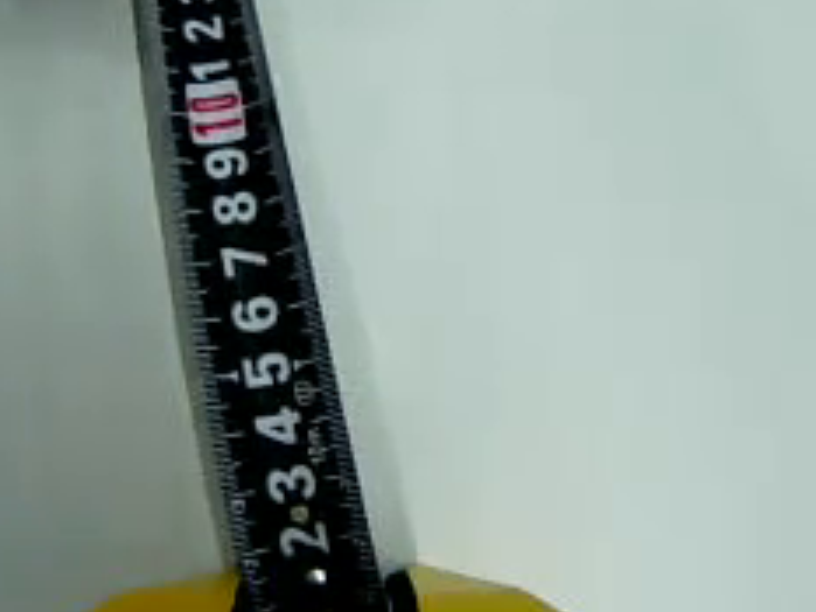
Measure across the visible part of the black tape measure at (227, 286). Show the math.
Actual span ≈ 2.3 cm
Endpoints: (181, 297), (311, 268)
Span in pixels = √((311 - 181)² + (297 - 268)²) = 133 px
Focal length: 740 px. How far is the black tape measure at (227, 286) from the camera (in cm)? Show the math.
Depth = focal length · actual span / span in pixels = 740 · 2.3 / 133 = 12.8 cm
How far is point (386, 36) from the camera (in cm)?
15.8
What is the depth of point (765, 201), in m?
0.142
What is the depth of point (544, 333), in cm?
13.7
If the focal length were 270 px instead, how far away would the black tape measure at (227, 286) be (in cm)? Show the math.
Depth = focal length · actual span / span in pixels = 270 · 2.3 / 133 = 4.7 cm
